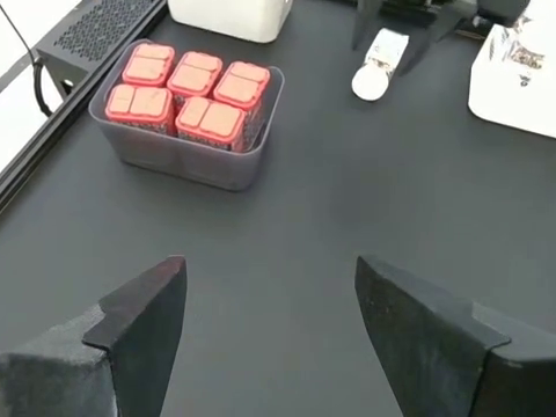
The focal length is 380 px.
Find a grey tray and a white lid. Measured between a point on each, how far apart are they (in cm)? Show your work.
Grey tray: at (169, 155), depth ~ 41.9 cm
White lid: at (371, 81), depth ~ 51.2 cm
Offset across the image ~ 28.4 cm
Depth offset = 51.2 - 41.9 = 9.3 cm
Straight-line distance = sqrt(offset across the image**2 + depth offset**2) = sqrt(28.4**2 + 9.3**2) = 29.9 cm
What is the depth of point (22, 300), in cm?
38.3
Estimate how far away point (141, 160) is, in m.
0.448
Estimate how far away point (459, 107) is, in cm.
52.5
